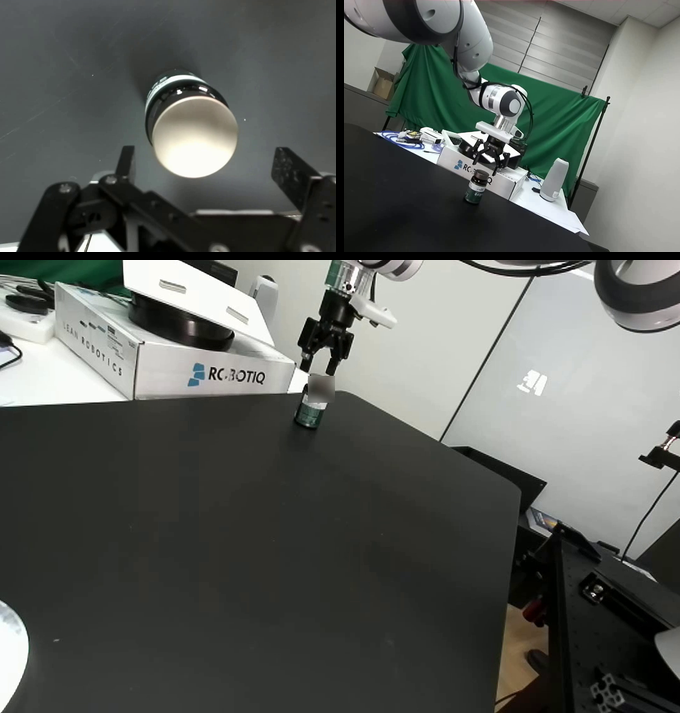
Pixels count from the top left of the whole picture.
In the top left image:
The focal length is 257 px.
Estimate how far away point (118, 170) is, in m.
0.13
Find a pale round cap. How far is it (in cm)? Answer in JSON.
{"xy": [194, 138], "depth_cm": 15.7}
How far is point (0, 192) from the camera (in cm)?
29.9
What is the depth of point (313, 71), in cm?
26.6
